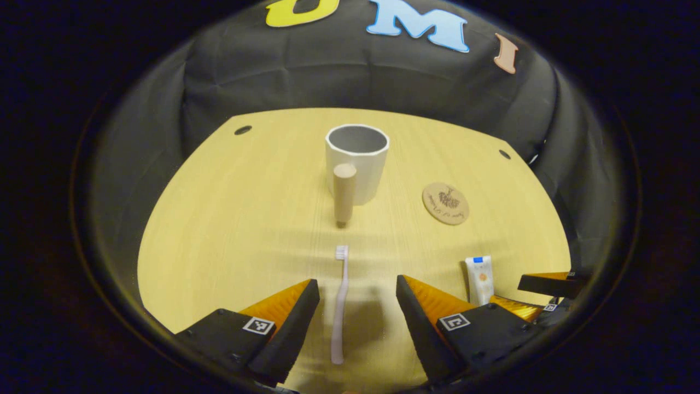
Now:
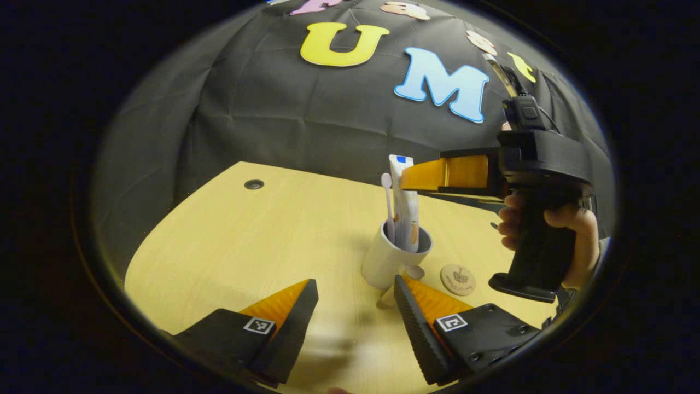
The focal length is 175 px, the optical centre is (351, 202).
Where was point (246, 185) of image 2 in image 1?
[236, 132]
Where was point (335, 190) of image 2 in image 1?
[319, 120]
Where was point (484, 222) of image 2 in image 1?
[491, 149]
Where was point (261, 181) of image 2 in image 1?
[249, 126]
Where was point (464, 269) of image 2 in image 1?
[454, 191]
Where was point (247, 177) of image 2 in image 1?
[238, 126]
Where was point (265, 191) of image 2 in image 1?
[253, 133]
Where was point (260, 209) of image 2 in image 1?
[246, 148]
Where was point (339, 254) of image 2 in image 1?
[309, 170]
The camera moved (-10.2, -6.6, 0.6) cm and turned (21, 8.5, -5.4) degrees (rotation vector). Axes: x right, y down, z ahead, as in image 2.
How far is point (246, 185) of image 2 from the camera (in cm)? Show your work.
Match in image 1: (236, 132)
Lens distortion: too large to triangulate
Estimated depth ≈ 42.6 cm
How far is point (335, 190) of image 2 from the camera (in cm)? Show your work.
Match in image 1: (319, 120)
Lens distortion: too large to triangulate
Estimated depth ≈ 51.1 cm
